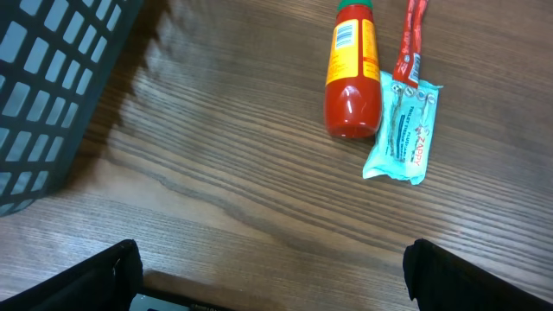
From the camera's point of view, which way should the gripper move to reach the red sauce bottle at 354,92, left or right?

Right

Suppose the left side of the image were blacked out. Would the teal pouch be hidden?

No

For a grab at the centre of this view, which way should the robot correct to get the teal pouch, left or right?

Right

